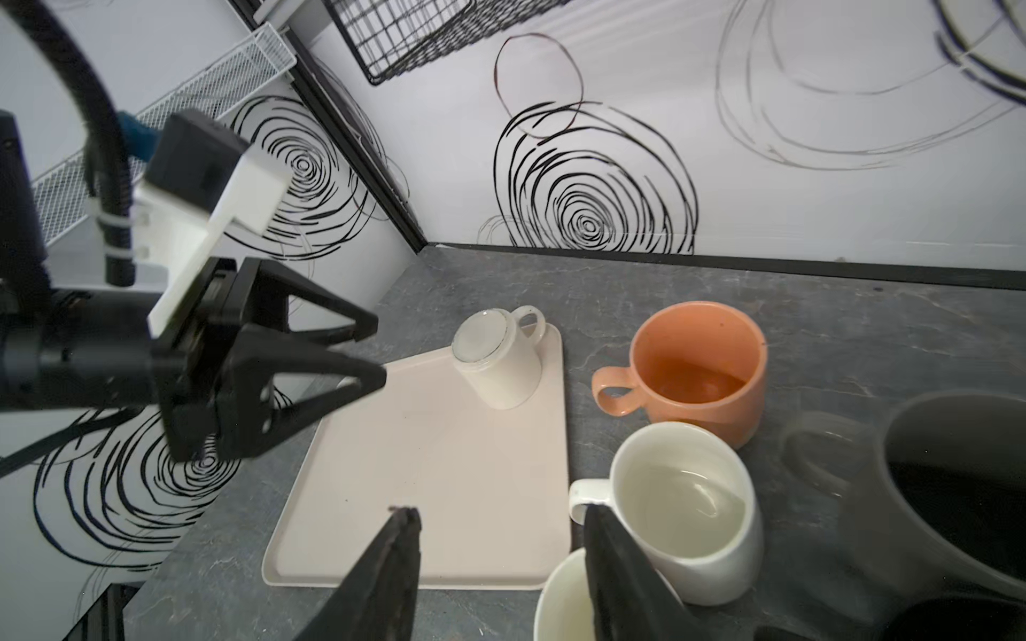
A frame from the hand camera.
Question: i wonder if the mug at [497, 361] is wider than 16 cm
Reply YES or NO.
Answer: NO

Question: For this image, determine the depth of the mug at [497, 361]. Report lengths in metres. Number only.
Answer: 0.37

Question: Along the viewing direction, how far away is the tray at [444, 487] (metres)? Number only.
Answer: 0.39

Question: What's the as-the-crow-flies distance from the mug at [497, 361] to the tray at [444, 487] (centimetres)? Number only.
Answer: 15

